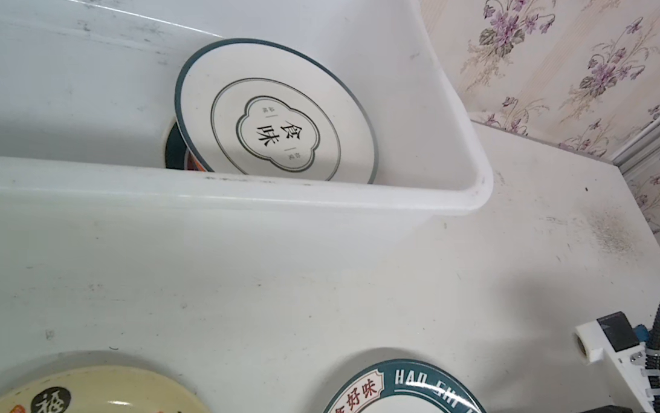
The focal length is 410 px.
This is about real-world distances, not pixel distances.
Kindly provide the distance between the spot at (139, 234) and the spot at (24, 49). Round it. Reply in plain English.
From the spot at (139, 234) to the spot at (24, 49) it is 26cm.
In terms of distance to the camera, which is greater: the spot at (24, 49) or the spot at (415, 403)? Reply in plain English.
Seen from the camera, of the spot at (24, 49) and the spot at (415, 403) the further one is the spot at (24, 49).
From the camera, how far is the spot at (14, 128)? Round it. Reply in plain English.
In this image, the depth of the spot at (14, 128) is roughly 34cm.
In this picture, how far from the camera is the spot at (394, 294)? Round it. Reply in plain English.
In this image, the depth of the spot at (394, 294) is roughly 38cm.
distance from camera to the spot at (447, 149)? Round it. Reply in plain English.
Along the camera's viewing axis, the spot at (447, 149) is 31cm out.
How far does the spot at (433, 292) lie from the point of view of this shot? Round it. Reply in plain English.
The spot at (433, 292) lies at roughly 40cm from the camera.
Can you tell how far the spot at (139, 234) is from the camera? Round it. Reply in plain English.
Judging by eye, the spot at (139, 234) is 22cm from the camera.
